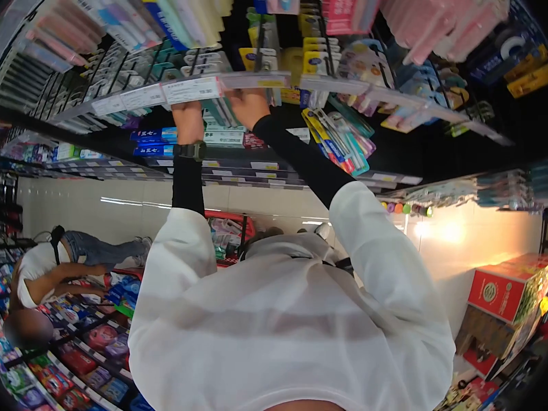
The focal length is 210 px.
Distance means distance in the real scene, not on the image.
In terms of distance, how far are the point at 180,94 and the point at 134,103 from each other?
0.102 m

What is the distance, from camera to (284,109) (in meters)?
0.702

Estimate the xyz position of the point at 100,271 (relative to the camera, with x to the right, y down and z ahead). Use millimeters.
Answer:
(-973, 389, 848)

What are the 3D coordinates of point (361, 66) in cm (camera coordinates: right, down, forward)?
(18.2, -27.7, 33.3)

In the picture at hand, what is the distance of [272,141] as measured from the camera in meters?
0.766

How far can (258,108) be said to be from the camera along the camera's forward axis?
345 millimetres

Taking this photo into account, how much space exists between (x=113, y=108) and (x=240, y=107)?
263 mm

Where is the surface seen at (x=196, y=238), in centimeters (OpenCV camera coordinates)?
(-14.7, 6.4, 38.0)

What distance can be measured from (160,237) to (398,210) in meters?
1.443

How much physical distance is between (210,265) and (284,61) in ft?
1.821

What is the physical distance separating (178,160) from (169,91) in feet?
0.447

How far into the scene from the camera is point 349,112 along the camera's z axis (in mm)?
726

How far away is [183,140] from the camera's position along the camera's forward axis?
35.8 centimetres

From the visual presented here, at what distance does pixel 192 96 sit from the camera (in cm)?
28.3

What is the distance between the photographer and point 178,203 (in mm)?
394

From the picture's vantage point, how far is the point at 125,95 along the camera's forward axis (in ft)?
0.902

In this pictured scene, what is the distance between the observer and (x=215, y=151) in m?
0.733
